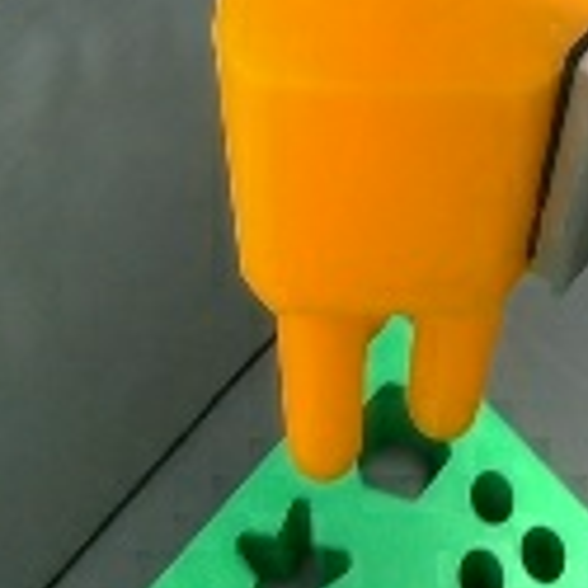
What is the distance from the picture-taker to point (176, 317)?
0.44 metres

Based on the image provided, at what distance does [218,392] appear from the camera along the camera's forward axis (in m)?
0.46

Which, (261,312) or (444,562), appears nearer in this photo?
(444,562)

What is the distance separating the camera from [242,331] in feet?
1.52

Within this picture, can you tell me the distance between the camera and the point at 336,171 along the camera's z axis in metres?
0.12

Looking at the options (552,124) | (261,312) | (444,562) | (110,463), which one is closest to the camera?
(552,124)

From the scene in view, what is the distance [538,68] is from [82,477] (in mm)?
363

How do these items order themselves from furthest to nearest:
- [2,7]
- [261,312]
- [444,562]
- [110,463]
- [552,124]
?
1. [261,312]
2. [110,463]
3. [2,7]
4. [444,562]
5. [552,124]

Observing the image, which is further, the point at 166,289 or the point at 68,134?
the point at 166,289

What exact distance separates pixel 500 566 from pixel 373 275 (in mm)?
254

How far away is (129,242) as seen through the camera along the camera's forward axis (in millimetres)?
428

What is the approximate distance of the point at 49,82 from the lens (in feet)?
1.33

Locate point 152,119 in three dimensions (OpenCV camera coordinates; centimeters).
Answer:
(-7.9, -7.5, 43.1)

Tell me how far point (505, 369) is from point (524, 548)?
11.0cm

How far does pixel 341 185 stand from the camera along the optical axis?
116mm

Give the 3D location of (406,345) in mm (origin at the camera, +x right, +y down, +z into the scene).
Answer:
(63, 21, 406)

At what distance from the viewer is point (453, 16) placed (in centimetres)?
11.2

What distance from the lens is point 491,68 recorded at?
0.348ft

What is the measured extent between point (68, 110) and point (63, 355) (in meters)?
0.10

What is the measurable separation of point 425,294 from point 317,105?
0.116 feet

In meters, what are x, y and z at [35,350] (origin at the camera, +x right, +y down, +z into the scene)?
(-0.134, 0.022, 0.406)

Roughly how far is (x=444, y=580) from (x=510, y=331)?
0.512ft

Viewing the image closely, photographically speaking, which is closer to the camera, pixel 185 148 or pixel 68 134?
pixel 68 134
